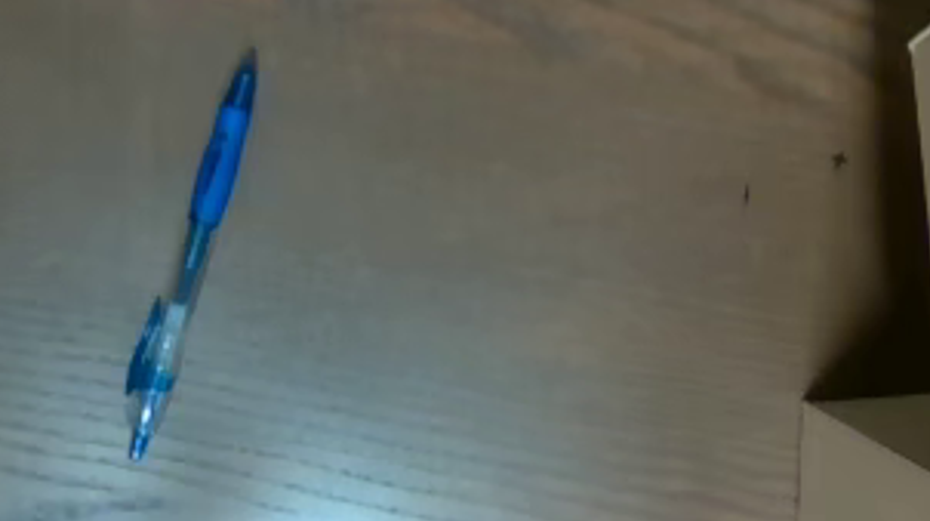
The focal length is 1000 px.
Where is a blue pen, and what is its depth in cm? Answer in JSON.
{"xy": [161, 346], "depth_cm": 35.1}
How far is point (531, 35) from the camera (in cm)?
35.3
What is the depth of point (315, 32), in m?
0.34
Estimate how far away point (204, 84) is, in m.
0.34
